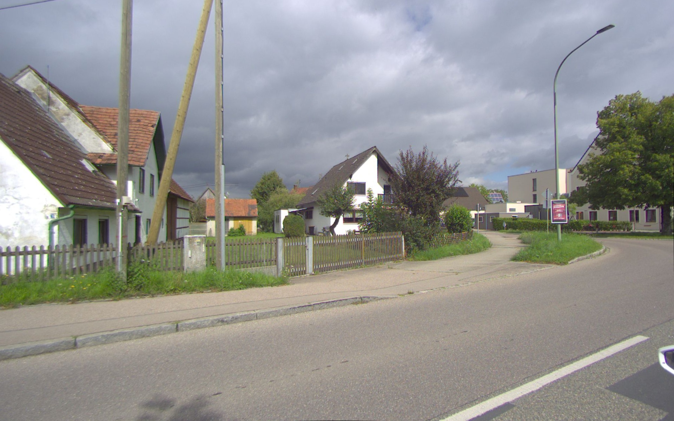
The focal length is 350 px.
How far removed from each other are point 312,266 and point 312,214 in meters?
29.0

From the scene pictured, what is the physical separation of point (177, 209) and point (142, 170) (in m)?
11.6

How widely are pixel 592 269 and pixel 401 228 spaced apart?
7.94m

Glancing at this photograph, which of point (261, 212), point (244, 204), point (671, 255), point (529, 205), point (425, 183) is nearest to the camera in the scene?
point (671, 255)

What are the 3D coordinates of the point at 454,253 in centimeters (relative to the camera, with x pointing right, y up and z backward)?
(527, -178, -1584)

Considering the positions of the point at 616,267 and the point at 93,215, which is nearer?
the point at 616,267

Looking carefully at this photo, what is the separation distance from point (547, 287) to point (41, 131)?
1697 cm

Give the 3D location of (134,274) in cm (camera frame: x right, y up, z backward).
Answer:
(-425, -122, -715)

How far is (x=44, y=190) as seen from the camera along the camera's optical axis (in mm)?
9717

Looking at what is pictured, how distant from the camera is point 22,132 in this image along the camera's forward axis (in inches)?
437

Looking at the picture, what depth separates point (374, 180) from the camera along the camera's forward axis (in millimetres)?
36653

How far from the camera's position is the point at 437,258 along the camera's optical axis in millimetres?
13551

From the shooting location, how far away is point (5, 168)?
371 inches

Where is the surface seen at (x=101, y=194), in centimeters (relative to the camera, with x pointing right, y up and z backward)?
(-921, 68, -1334)

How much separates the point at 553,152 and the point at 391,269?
14.6m

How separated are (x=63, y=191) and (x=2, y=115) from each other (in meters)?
3.19

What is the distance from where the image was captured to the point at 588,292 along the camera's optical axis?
6744mm

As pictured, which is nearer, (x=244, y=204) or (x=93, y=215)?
(x=93, y=215)

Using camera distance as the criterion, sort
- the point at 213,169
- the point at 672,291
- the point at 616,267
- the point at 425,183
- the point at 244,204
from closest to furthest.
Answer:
the point at 672,291
the point at 213,169
the point at 616,267
the point at 425,183
the point at 244,204

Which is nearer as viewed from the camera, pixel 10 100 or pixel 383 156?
pixel 10 100

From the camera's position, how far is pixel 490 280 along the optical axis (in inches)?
310

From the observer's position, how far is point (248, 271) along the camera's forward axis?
8469 millimetres

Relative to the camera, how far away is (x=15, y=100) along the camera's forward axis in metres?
13.0
